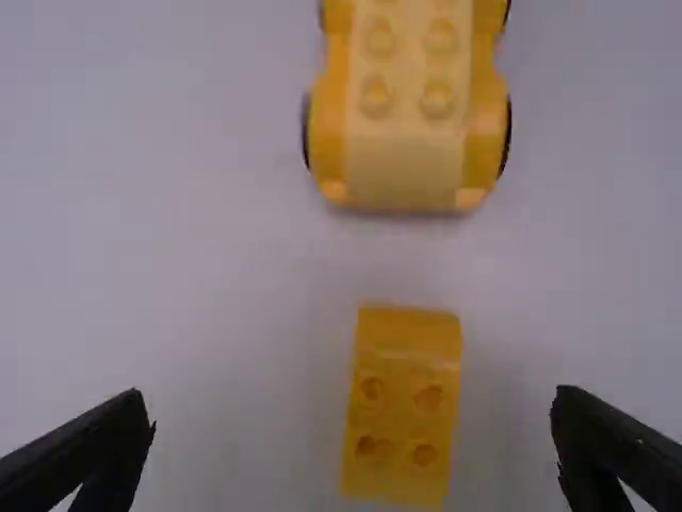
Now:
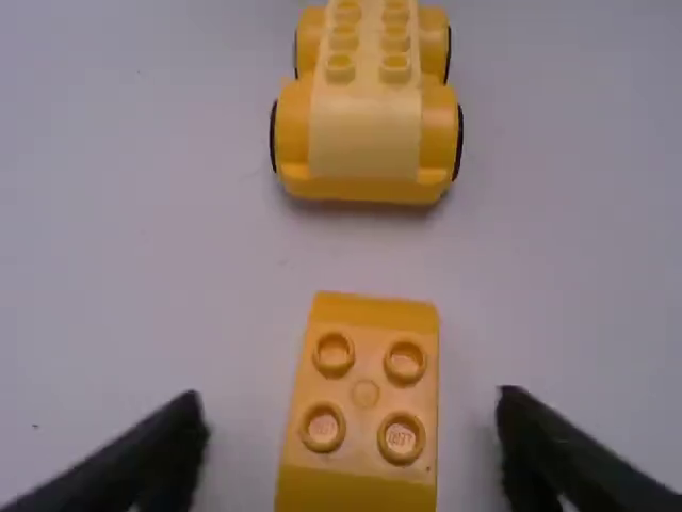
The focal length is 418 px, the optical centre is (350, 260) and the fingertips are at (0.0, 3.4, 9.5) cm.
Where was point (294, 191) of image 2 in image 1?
[330, 198]
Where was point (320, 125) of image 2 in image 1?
[356, 158]
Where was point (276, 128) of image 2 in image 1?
[309, 137]
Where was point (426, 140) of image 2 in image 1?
[469, 159]
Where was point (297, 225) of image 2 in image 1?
[333, 223]
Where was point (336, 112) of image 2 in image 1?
[373, 148]
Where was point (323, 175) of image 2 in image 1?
[360, 197]
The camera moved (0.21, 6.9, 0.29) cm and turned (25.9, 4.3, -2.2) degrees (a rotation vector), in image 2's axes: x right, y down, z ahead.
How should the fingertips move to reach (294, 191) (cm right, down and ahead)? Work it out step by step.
Match in image 1: (330, 198)
Lens distortion: small
Without the rotation = (330, 198) rotated by (-25.9, -4.3, 2.2) degrees = (295, 390)
Shift in y = 390 − 191 = 199 px
Pixels from centre = 390 − 260 = 130 px
Depth = (focal length × move down − pixels from centre × move ahead) ÷ shift = (418 × 6.9 − 130 × 0.29) ÷ 199 = (2884.2 − 37.7) ÷ 199 = 2846.5 ÷ 199 = 14.3 cm
Right of the camera = (x − centre x) × depth ÷ focal length = (294 − 350) × 14.3 ÷ 418 = -1.9 cm
Down from the camera = (y − centre y) × depth ÷ focal length = (191 − 260) × 14.3 ÷ 418 = -2.4 cm
From the fingertips = (right, down, depth) − fingertips = (-1.9, -2.4, 14.3) − (0.0, 3.4, 9.5) = (-1.9, -5.8, 4.8) cm
Between the fingers? no
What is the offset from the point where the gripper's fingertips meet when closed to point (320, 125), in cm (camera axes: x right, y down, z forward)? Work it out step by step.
Match in image 1: (356, 158)
Lens distortion: small
Without the rotation = (356, 158) rotated by (-25.9, -4.3, 2.2) degrees = (324, 350)
Shift in y = 350 − 125 = 225 px
Pixels from centre = 350 − 260 = 90 px
Depth = (focal length × move down − pixels from centre × move ahead) ÷ shift = (418 × 6.9 − 90 × 0.29) ÷ 225 = (2884.2 − 26.1) ÷ 225 = 2858.1 ÷ 225 = 12.7 cm
Right of the camera = (x − centre x) × depth ÷ focal length = (320 − 350) × 12.7 ÷ 418 = -0.9 cm
Down from the camera = (y − centre y) × depth ÷ focal length = (125 − 260) × 12.7 ÷ 418 = -4.1 cm
From the fingertips = (right, down, depth) − fingertips = (-0.9, -4.1, 12.7) − (0.0, 3.4, 9.5) = (-0.9, -7.5, 3.2) cm
Between the fingers? no
